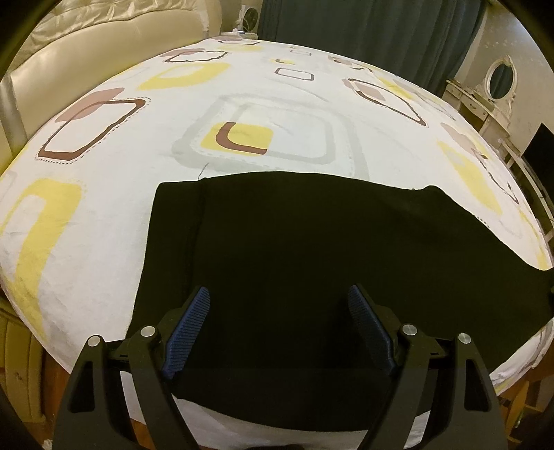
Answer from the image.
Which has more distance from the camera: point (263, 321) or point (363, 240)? Point (363, 240)
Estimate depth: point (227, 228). 6.1 inches
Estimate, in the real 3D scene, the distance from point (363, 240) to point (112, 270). 8.1 inches
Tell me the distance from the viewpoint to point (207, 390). 4.2 inches
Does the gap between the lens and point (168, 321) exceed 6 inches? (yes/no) No
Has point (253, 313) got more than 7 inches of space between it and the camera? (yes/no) No
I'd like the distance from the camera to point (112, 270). 5.2 inches
